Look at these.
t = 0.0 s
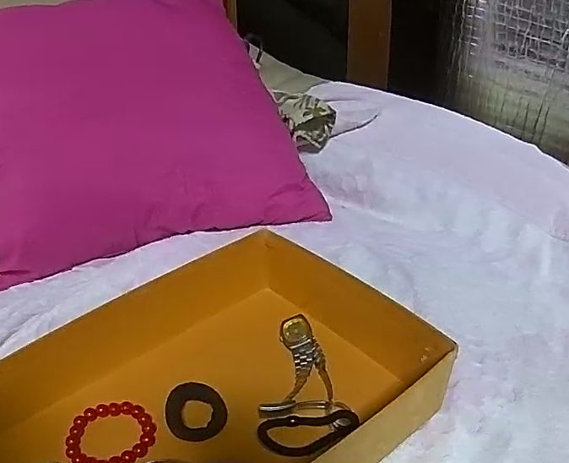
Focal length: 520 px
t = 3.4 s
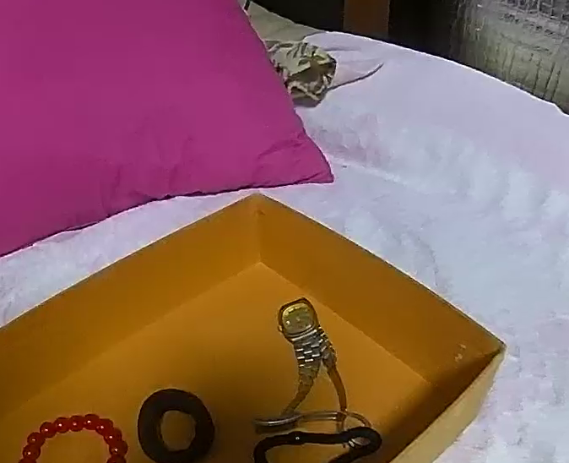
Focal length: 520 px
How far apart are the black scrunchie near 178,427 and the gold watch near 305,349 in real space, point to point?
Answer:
Roughly 92 millimetres
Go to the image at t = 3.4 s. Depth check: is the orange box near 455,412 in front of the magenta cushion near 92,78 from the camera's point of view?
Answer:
Yep
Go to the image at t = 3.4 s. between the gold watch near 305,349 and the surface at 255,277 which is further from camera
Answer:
The surface at 255,277
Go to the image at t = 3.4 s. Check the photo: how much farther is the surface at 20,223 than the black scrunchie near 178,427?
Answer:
Roughly 147 millimetres
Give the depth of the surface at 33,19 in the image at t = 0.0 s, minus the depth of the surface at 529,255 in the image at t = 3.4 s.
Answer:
100 millimetres
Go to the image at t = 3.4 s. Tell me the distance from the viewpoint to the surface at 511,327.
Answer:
Roughly 352 millimetres
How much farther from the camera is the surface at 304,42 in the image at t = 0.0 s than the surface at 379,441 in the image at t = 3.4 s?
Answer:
783 millimetres
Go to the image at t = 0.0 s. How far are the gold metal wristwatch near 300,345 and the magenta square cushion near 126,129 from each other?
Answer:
Roughly 300 millimetres
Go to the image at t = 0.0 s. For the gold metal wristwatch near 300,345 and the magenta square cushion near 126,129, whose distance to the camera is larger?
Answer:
The magenta square cushion
